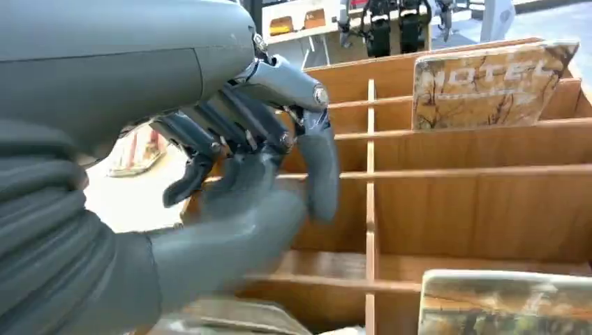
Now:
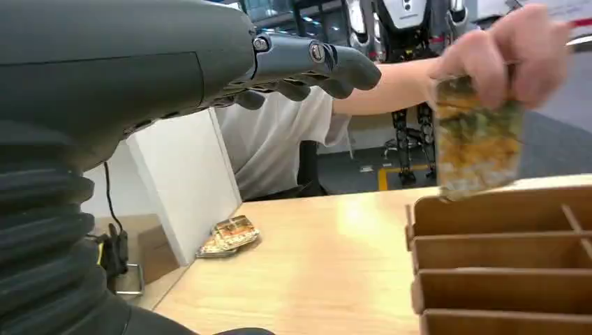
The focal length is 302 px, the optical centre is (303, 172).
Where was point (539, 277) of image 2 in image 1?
hidden
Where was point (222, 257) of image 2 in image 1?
[131, 177]
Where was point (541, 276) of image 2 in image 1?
hidden
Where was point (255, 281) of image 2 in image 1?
[150, 195]
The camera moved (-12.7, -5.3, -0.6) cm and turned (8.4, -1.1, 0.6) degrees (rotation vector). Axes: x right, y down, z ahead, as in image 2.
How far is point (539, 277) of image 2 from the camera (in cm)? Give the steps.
Match in image 1: hidden, so can't triangulate
Depth by eye: about 17.2 cm
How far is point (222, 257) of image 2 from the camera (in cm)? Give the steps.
Match in image 1: (131, 177)
Lens distortion: small
Corrected for the turn = (131, 177) rotated by (-8.4, 1.1, -0.6) degrees = (137, 223)
Disparity in x = 137 - 222 = -85 px
Pixels from centre = 137 - 303 = -166 px
Depth = (focal length * move right - pixels from centre * move ahead) / disparity = (302 * (-12.7) - (-166) * (-0.6)) / (-85) = (-3835.4 - 99.6) / (-85) = -3935 / (-85) = 46.3 cm
